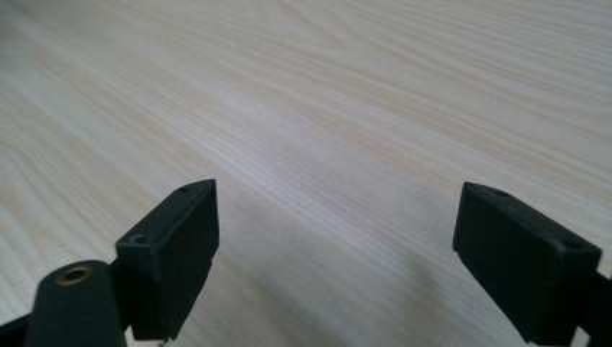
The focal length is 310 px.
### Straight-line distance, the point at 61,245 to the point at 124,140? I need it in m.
0.053 m

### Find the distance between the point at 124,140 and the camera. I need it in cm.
15.0 cm

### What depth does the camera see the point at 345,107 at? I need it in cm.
15.8 cm

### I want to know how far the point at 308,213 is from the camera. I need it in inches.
5.0 in

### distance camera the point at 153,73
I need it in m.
0.177 m

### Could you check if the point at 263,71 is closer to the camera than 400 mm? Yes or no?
yes

